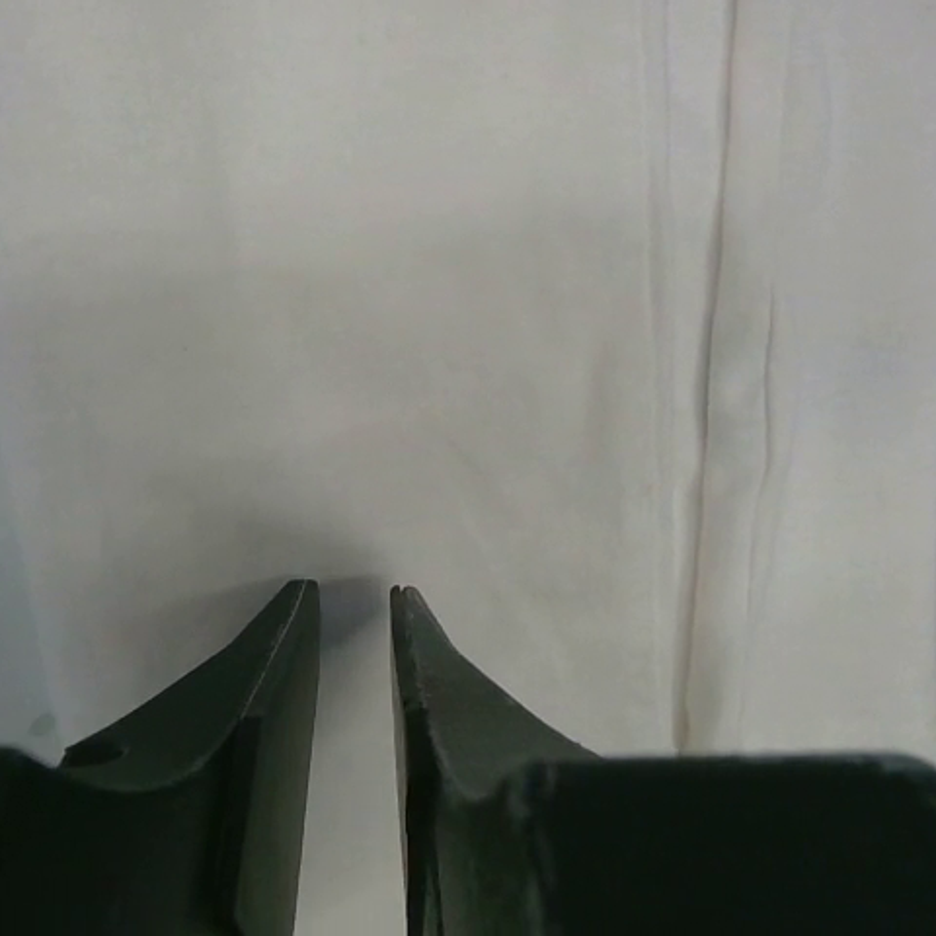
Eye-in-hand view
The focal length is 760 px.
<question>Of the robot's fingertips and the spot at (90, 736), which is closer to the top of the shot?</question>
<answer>The robot's fingertips are closer to the top edge than the spot at (90, 736).</answer>
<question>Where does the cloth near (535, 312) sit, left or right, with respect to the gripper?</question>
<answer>Right.</answer>
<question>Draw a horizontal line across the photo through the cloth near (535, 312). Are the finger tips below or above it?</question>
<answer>In the photo, the finger tips are below the cloth near (535, 312).</answer>
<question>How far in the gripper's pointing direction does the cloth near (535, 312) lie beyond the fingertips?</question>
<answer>About 5.0 cm along the axis.</answer>
